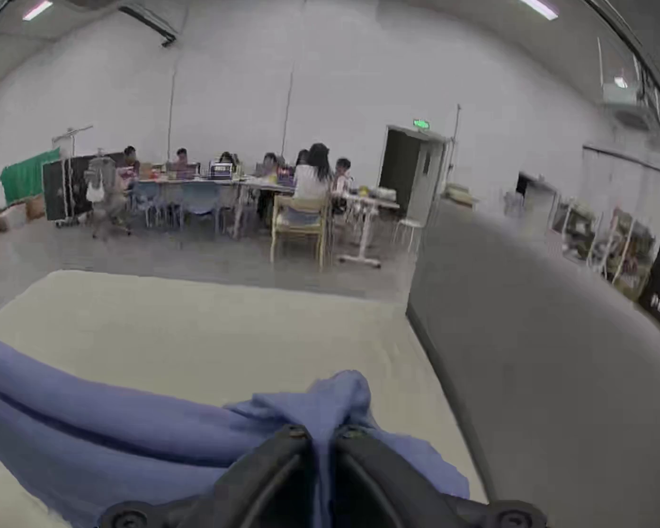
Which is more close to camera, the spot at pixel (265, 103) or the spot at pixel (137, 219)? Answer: the spot at pixel (137, 219)
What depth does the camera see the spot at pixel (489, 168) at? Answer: 5.75 m
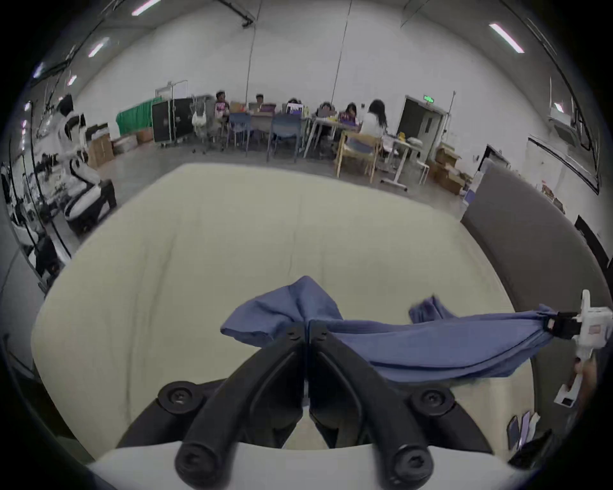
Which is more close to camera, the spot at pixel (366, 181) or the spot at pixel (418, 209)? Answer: the spot at pixel (418, 209)
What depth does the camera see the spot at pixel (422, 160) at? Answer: 5.05 m
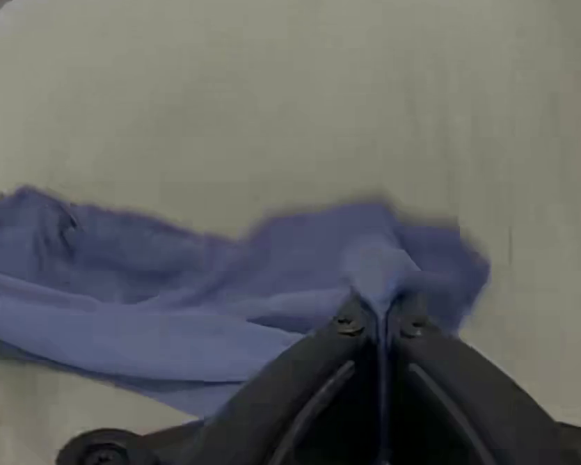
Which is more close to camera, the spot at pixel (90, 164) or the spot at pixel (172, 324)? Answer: the spot at pixel (172, 324)
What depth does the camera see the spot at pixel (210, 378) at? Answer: 0.24 m
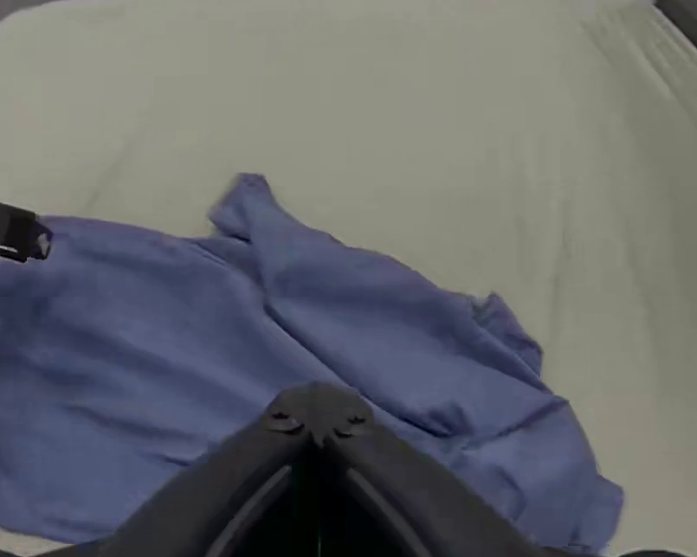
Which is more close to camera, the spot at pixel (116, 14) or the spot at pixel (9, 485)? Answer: the spot at pixel (9, 485)
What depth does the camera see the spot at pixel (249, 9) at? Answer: 0.97 m
